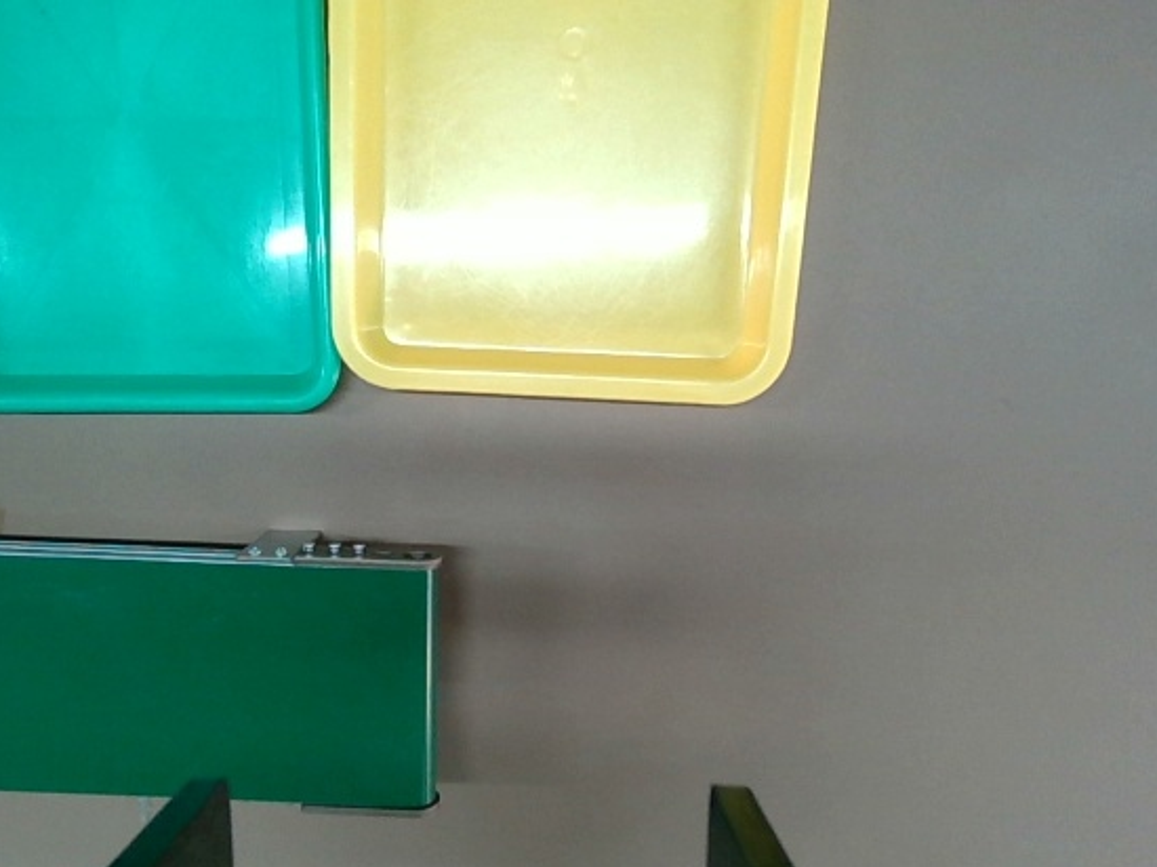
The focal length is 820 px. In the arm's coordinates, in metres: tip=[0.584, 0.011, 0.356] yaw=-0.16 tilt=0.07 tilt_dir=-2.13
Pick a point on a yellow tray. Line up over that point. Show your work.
Yellow tray: pixel (571, 179)
Spot straight below the gripper: (525, 498)
Error right in the image ≈ 0.029 m
Error up in the image ≈ 0.190 m
Image right, in the arm's axes = (cos(yaw), sin(yaw)) = (cos(-0.16), sin(-0.16)) = (0.987, -0.159)
Image up, in the arm's axes = (-sin(yaw), cos(yaw)) = (0.159, 0.987)
Move = error right × image right + error up × image up = 0.029 × (0.987, -0.159) + 0.190 × (0.159, 0.987) = (0.059, 0.183) m
Goal = tip + move = (0.584, 0.011) + (0.059, 0.183) = (0.643, 0.194) m
Length of the move = √(0.059² + 0.183²) = 0.192 m
Lined up to begin with (within 0.02 m)? 0.192 ≥ 0.02, so no
